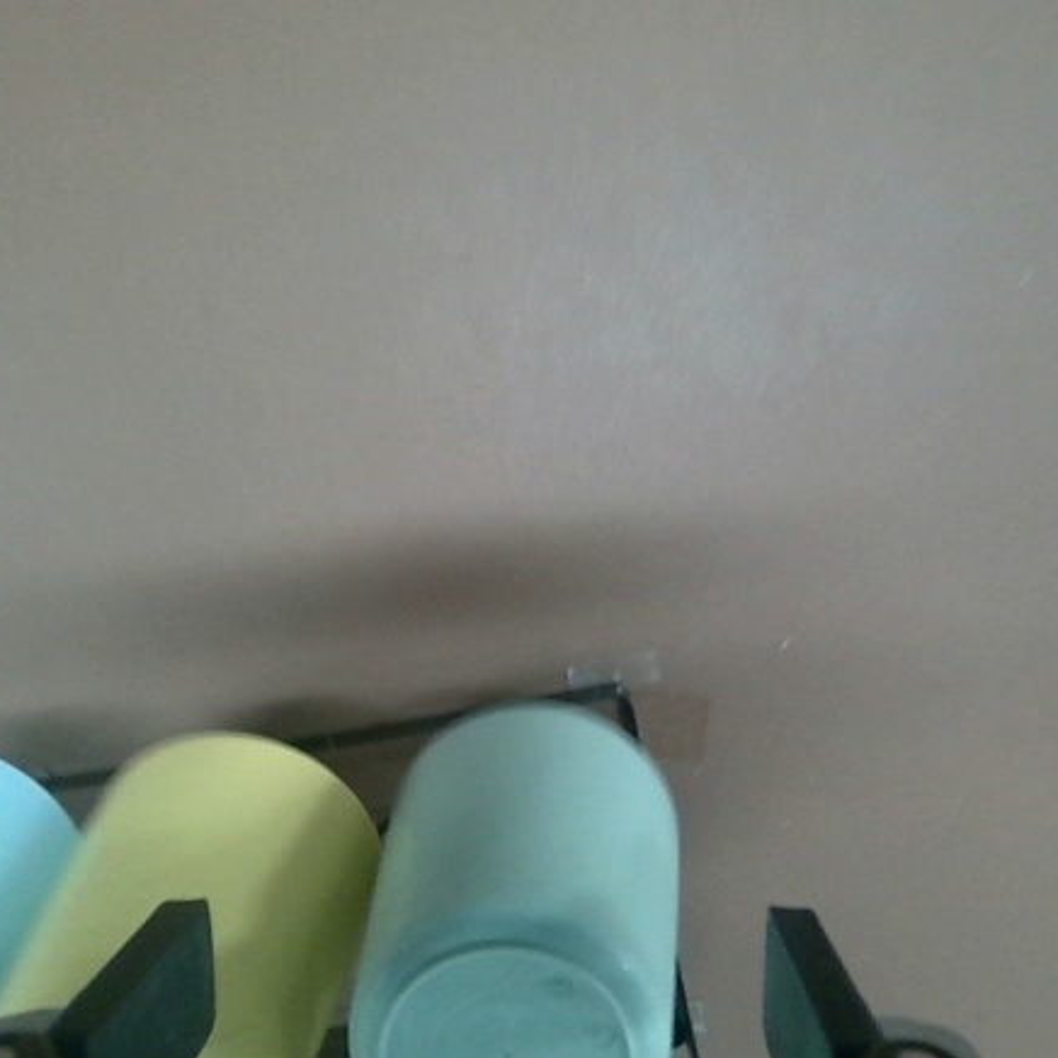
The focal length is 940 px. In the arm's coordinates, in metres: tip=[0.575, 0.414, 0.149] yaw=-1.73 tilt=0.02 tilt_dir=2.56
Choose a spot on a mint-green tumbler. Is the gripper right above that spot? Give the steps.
Mint-green tumbler: pixel (513, 993)
Spot straight below the gripper: (502, 890)
Error right in the image ≈ 0.002 m
Error up in the image ≈ -0.016 m
Image right, in the arm's axes = (cos(yaw), sin(yaw)) = (cos(-1.73), sin(-1.73)) = (-0.159, -0.987)
Image up, in the arm's axes = (-sin(yaw), cos(yaw)) = (0.987, -0.159)
Move = error right × image right + error up × image up = 0.002 × (-0.159, -0.987) + (-0.016) × (0.987, -0.159) = (-0.016, 0.001) m
New position = tip + move = (0.575, 0.414) + (-0.016, 0.001) = (0.559, 0.415) m
Length of the move = √((-0.016)² + 0.001²) = 0.016 m
Lined up (within 0.02 m)? 0.016 < 0.02, so yes
